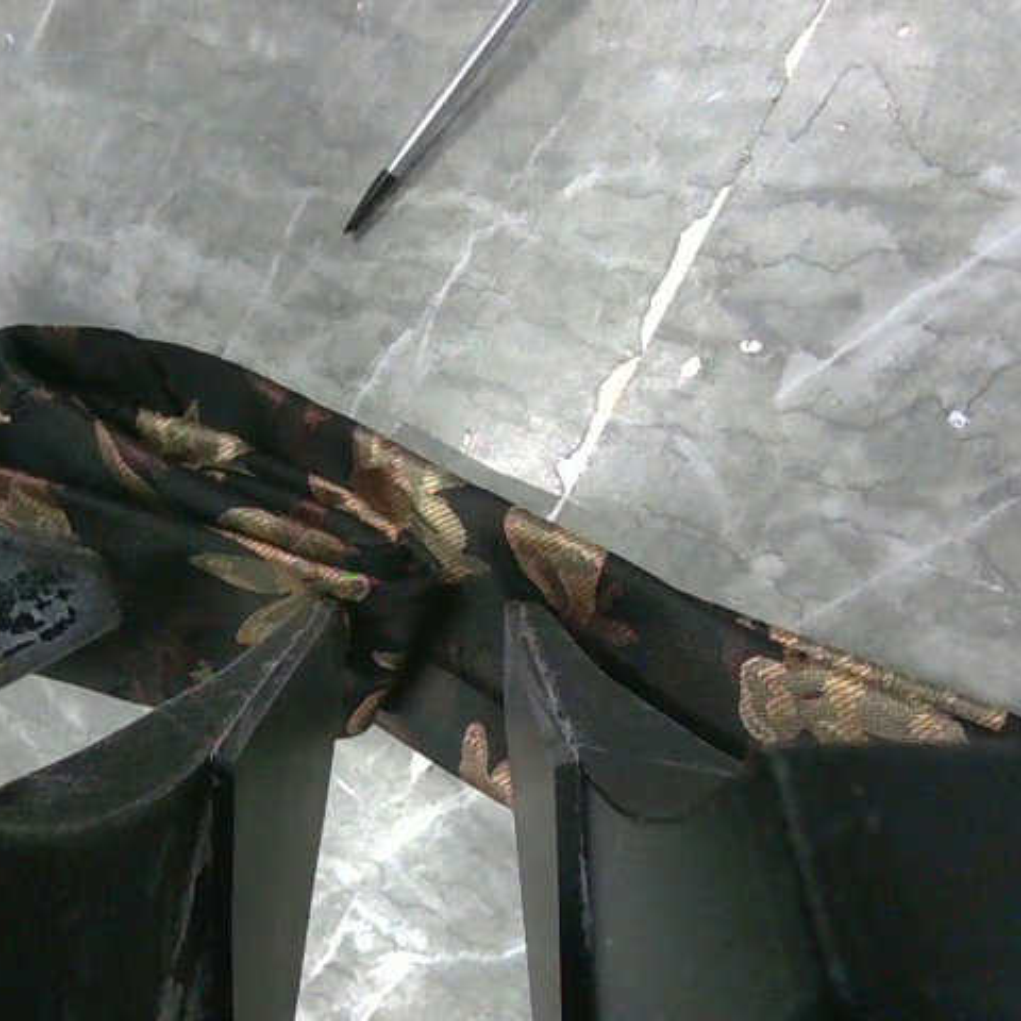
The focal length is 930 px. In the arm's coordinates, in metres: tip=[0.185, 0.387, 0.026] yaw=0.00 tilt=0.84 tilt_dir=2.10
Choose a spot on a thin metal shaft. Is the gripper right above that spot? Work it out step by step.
Thin metal shaft: at (477, 58)
Where the gripper would land: (426, 620)
Offset right in the picture ≈ 0.004 m
Offset up in the picture ≈ 0.088 m
Picture right, in the arm's axes = (cos(yaw), sin(yaw)) = (cos(0.00), sin(0.00)) = (1.000, 0.000)
Picture up, in the arm's axes = (-sin(yaw), cos(yaw)) = (0.000, 1.000)
Move = offset right * picture right + offset up * picture up = 0.004 * (1.000, 0.000) + 0.088 * (0.000, 1.000) = (0.004, 0.088) m
Target = tip + move = (0.185, 0.387) + (0.004, 0.088) = (0.189, 0.475) m
Length of the move = sqrt(0.004^2 + 0.088^2) = 0.088 m
Lined up (within 0.02 m)? 0.088 >= 0.02, so no
